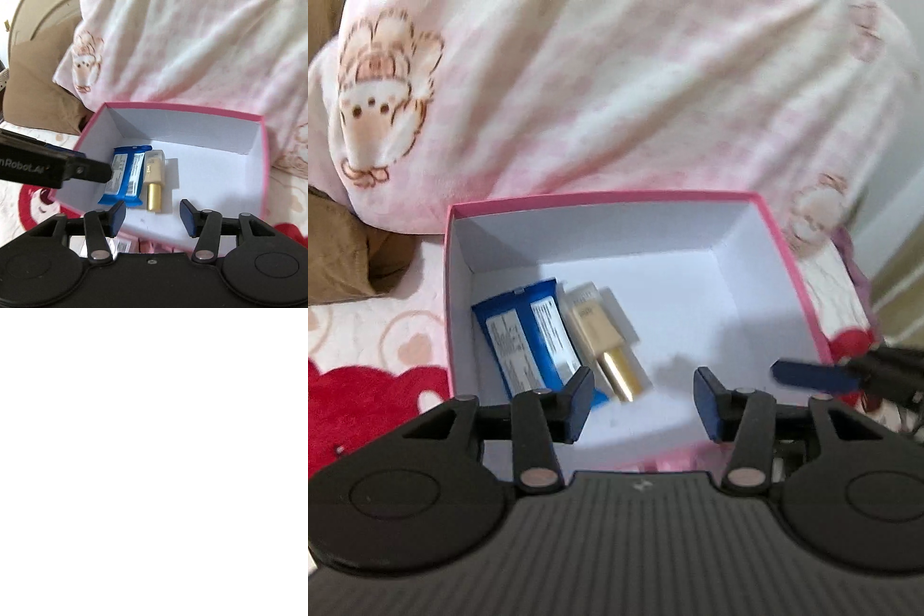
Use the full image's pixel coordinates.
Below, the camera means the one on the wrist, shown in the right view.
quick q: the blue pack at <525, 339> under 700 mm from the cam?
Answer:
Yep
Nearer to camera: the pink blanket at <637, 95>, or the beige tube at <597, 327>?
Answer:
The pink blanket
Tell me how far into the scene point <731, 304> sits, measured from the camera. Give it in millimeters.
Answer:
381 mm
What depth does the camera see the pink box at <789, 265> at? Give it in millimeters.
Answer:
295 mm
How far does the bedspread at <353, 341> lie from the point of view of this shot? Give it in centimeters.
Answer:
26.9 cm
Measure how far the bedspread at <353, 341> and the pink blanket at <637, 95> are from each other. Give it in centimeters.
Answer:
34.0 cm
